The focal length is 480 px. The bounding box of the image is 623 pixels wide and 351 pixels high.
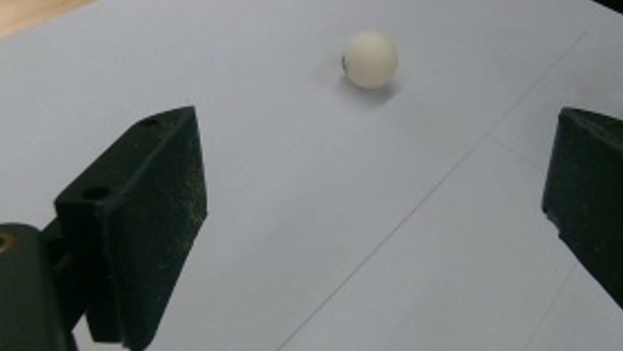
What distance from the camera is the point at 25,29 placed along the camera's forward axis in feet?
1.211

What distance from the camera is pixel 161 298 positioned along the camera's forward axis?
0.292 ft

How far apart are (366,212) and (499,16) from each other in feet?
0.863

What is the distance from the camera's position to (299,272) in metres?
0.258

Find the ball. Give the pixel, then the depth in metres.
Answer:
[370,58], 0.325 metres

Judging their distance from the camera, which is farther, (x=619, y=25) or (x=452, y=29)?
(x=619, y=25)

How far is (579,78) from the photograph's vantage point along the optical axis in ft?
1.259

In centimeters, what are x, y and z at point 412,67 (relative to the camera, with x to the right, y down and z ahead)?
(8.0, -8.4, 37.4)

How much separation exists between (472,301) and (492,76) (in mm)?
199

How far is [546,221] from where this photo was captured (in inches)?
11.44

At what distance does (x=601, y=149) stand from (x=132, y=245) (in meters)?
0.086

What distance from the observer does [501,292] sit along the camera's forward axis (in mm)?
258

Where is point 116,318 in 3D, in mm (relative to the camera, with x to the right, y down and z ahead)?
(-32, 23, 81)

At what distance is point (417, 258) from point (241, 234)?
99 mm

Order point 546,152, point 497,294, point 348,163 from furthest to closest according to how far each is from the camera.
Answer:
point 546,152, point 348,163, point 497,294

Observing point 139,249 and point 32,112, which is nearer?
point 139,249

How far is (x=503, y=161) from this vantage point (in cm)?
32.0

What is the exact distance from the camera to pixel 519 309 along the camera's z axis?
252mm
